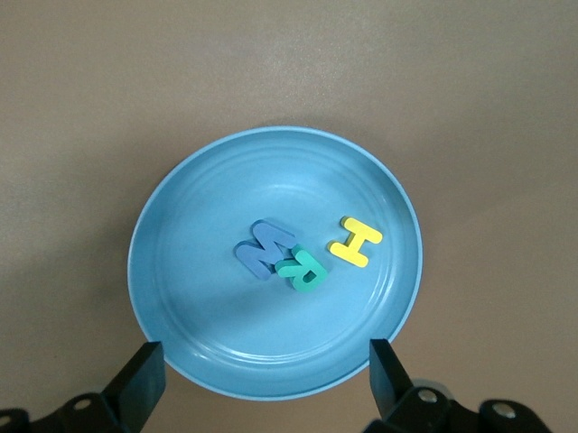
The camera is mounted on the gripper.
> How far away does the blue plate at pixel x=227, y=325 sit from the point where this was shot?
Maybe 259 millimetres.
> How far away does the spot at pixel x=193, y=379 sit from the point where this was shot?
Maybe 241 millimetres.
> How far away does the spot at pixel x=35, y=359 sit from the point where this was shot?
Maybe 250 millimetres.
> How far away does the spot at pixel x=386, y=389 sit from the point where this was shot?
Maybe 121 millimetres.
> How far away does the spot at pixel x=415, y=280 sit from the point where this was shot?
Maybe 248 millimetres.
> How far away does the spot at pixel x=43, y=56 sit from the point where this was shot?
Maybe 205 millimetres.
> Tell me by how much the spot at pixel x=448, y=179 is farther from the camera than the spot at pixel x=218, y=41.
The gap is 44 millimetres.
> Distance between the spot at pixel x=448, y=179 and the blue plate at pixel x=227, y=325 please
That's roughly 198 millimetres.
